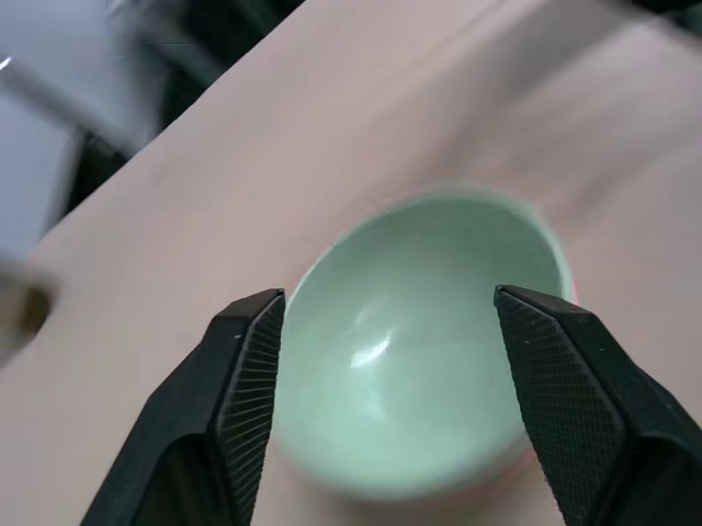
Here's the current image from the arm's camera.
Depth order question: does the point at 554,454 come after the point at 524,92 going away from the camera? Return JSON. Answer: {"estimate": false}
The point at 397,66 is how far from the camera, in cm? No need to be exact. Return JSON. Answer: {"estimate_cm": 37}
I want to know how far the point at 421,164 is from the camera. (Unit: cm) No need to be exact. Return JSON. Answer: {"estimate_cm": 30}
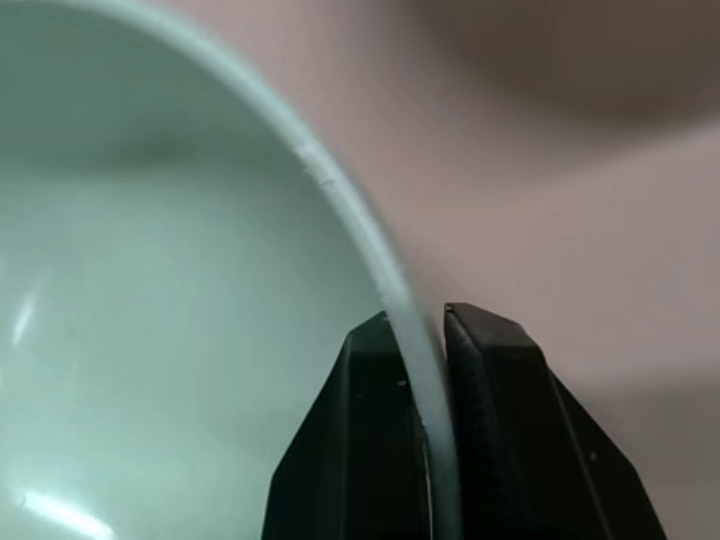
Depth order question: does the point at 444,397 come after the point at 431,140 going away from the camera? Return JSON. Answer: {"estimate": false}
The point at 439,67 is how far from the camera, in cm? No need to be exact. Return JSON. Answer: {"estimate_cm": 15}
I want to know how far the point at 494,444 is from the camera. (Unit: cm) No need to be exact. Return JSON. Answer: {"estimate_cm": 6}
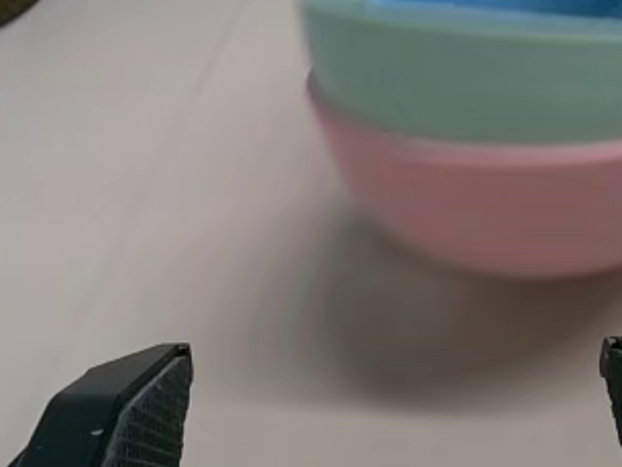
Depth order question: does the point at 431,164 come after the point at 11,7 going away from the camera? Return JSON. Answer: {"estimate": false}
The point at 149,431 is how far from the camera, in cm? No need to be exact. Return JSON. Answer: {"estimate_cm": 8}
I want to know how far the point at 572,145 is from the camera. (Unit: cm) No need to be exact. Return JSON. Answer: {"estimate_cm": 18}
